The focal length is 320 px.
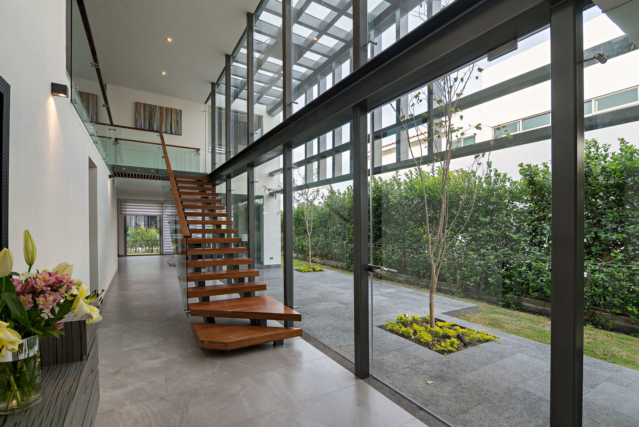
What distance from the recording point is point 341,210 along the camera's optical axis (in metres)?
3.47

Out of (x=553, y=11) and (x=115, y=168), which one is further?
(x=115, y=168)

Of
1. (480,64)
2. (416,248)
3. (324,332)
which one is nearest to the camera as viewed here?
(480,64)

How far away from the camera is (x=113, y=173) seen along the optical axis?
8352mm

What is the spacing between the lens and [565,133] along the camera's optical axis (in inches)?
59.0

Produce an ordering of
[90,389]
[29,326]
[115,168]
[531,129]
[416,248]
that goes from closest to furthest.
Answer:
[29,326] → [90,389] → [531,129] → [416,248] → [115,168]

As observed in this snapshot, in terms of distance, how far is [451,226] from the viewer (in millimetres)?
2254

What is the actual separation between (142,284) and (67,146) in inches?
197

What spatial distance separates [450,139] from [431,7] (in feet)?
3.16

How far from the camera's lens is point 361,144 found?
2.99m

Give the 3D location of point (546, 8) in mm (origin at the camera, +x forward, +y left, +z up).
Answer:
(1616, -1143, 1030)

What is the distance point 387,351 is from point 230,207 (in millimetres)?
5104

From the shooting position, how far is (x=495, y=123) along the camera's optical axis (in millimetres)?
2004

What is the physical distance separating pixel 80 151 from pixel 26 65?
2369mm

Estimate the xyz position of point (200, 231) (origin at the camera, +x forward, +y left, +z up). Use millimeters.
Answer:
(5836, 2167, -327)

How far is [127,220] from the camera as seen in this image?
15.4 m

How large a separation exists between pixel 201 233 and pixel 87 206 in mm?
1749

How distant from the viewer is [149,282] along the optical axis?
7801 mm

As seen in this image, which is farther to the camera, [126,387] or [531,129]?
[126,387]

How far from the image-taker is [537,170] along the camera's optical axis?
5.67ft

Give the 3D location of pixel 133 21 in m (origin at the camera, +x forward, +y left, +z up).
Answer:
(6.29, 3.65, 3.76)

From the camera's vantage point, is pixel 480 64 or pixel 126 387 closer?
pixel 480 64

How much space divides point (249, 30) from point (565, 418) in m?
6.76
